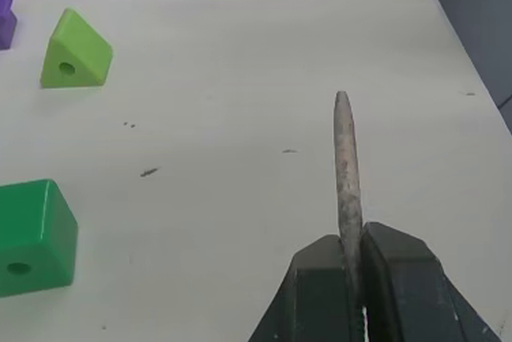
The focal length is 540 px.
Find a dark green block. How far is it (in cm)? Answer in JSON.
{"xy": [21, 233], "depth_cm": 18.0}
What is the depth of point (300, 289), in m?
0.075
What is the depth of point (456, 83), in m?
0.271
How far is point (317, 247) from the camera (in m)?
0.089
